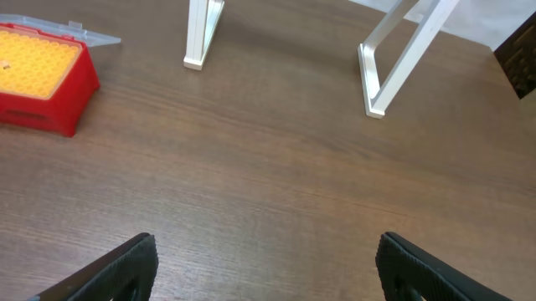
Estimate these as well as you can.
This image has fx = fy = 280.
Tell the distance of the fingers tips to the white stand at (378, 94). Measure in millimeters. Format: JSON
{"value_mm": 370}
